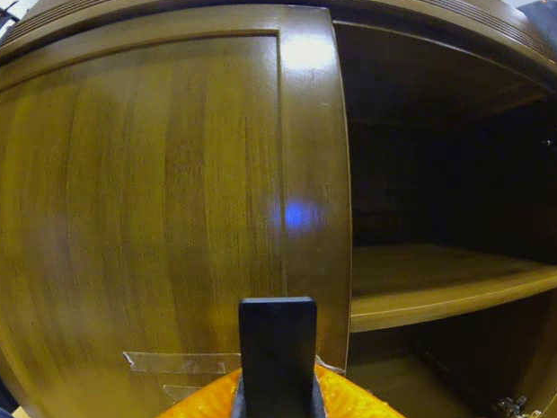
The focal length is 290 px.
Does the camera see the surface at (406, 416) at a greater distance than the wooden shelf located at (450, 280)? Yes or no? Yes.
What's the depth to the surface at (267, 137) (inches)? 5.2 inches.
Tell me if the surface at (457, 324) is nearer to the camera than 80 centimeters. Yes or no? Yes.
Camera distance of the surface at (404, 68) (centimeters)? 21.8 centimeters.
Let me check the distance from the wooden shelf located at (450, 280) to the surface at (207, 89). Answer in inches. 8.3 inches.
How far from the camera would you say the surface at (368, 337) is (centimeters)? 45.5 centimeters.
